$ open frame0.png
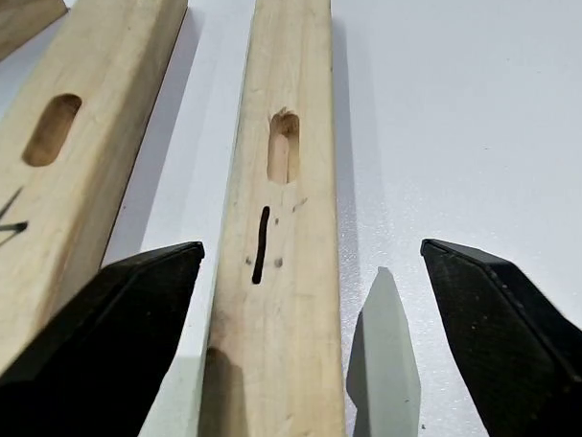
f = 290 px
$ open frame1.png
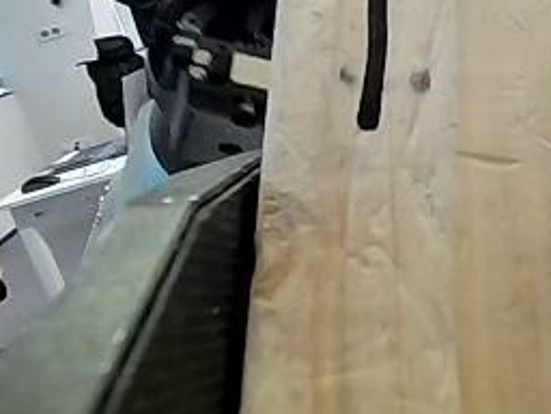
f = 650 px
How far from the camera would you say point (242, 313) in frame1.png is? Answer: 81 mm
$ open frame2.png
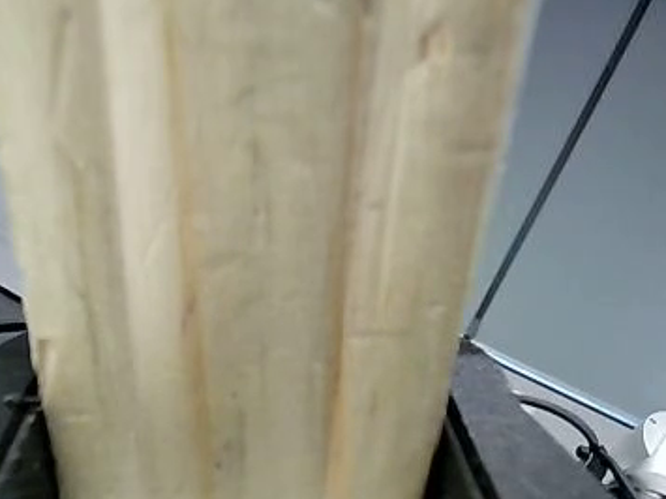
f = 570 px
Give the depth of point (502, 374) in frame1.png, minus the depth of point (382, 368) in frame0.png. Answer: -30 mm
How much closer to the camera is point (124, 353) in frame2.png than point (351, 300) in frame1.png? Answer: 20 mm
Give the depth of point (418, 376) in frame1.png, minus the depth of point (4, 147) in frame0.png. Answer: -44 mm
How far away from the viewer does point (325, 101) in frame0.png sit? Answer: 124 mm
